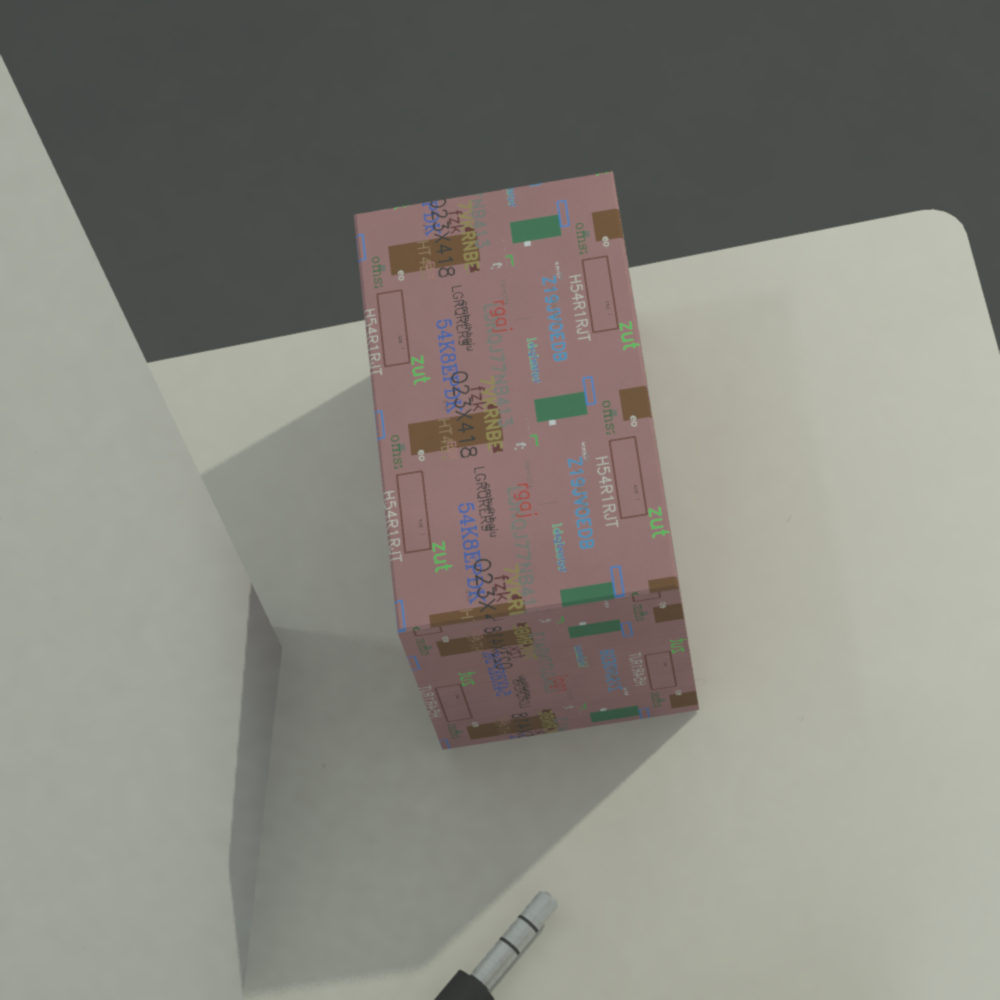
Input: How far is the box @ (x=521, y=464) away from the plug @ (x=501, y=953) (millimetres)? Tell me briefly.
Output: ~126 millimetres
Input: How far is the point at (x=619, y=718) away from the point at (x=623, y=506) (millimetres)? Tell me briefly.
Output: ~78 millimetres
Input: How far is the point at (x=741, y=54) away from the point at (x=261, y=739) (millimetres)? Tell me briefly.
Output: ~1277 millimetres
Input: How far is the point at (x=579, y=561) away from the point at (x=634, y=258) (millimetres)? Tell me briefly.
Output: ~1210 millimetres
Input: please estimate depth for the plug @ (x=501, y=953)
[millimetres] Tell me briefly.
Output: Roughly 722 millimetres.
